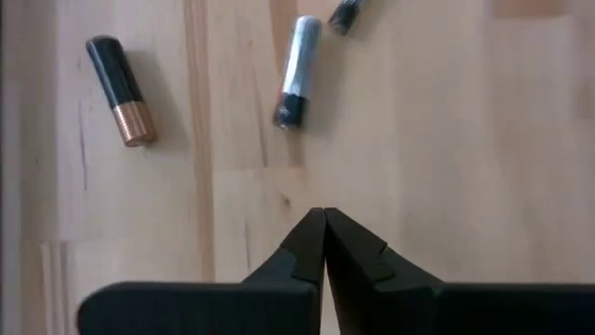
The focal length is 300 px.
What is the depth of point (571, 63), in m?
0.14
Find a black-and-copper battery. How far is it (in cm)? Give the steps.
Position in the image: (104, 46)
Endpoints: (100, 36), (143, 144)
Size in pixels = √((143 − 100)² + (144 − 36)²) = 116 px
Actual size ≈ 4.8 cm
Depth = focal length × actual size / size in pixels = 300 × 4.8 / 116 = 12.4 cm
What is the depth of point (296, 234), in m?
0.08
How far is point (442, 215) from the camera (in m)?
0.14
